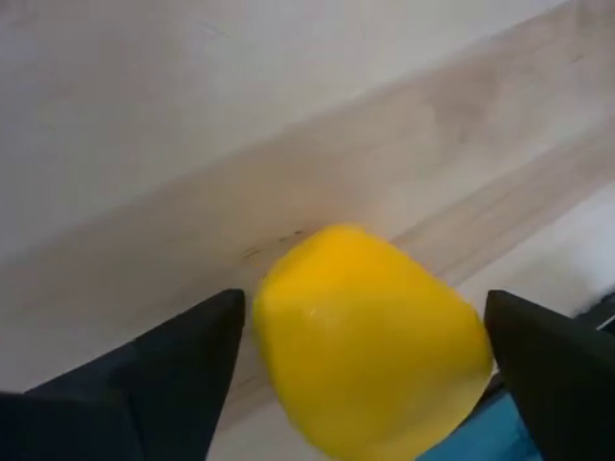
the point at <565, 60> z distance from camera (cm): 11.5
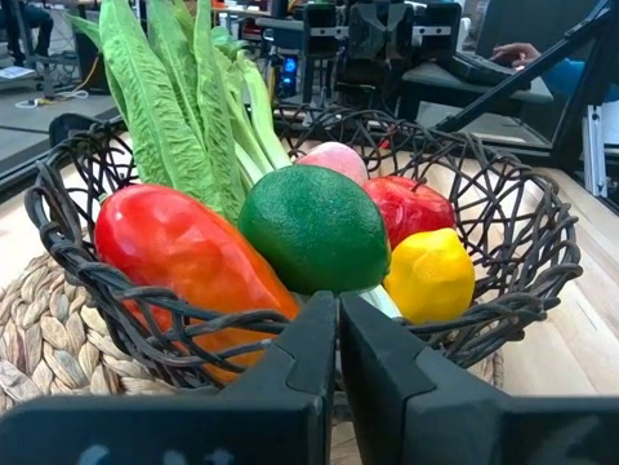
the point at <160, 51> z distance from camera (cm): 28.6
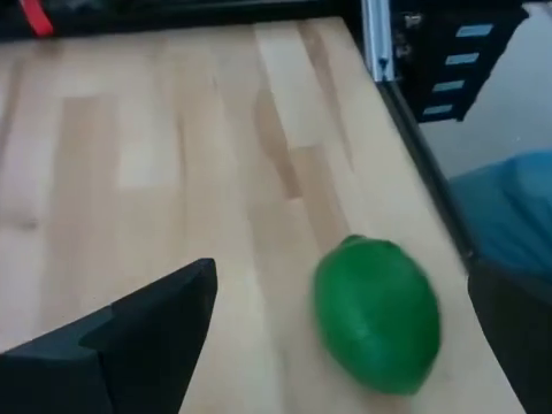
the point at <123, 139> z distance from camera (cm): 31.1
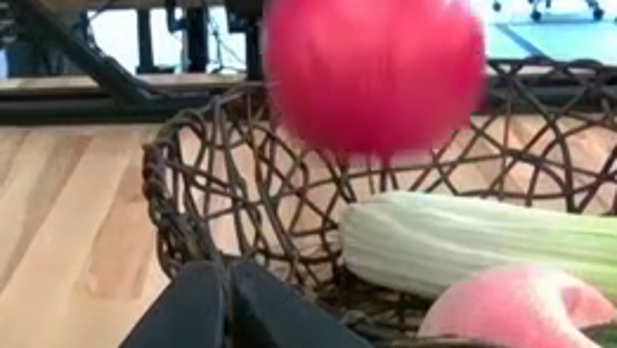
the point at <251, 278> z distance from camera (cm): 9.9
